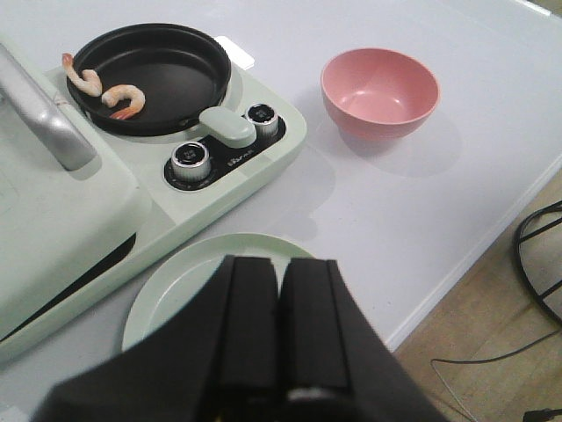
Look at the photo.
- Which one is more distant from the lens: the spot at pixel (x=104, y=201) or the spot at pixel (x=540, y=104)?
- The spot at pixel (x=540, y=104)
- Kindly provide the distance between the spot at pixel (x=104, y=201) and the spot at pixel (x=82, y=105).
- 0.164 m
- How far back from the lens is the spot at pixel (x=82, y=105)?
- 0.418 m
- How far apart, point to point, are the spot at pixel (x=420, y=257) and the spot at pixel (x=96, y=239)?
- 0.293 m
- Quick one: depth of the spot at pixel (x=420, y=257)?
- 0.424 m
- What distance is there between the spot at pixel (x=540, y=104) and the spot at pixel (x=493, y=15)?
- 0.211 m
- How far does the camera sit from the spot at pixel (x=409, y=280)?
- 0.407 m
